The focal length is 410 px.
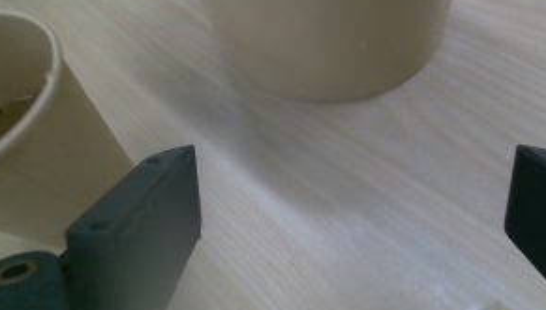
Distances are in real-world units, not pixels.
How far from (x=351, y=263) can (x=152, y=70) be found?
0.16 meters

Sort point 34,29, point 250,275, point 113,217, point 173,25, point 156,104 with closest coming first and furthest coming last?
point 113,217 < point 34,29 < point 250,275 < point 156,104 < point 173,25

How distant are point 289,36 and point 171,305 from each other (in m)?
0.12

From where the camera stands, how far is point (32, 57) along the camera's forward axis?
17.0cm

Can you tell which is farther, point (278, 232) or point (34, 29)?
point (278, 232)

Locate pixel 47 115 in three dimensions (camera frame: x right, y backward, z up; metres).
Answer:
(-0.069, -0.133, 0.012)

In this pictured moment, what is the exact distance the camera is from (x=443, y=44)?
0.721 ft

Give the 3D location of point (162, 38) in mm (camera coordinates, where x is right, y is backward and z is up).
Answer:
(-67, -257, 72)

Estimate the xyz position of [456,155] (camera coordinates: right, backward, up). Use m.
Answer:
(0.087, -0.186, 0.000)

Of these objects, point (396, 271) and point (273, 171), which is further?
point (273, 171)

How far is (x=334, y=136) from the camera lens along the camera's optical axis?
202 millimetres

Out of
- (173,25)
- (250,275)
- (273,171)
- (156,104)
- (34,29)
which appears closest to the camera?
(34,29)

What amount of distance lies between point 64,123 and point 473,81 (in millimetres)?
187

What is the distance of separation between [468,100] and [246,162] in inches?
4.61

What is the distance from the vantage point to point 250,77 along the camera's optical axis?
226 millimetres

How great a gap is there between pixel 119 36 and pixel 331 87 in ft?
0.48

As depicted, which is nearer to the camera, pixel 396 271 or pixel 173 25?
pixel 396 271

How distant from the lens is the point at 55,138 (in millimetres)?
141

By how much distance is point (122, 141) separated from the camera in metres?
0.22

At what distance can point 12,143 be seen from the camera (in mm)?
126

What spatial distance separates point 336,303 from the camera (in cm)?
16.4

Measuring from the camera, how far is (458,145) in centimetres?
18.8
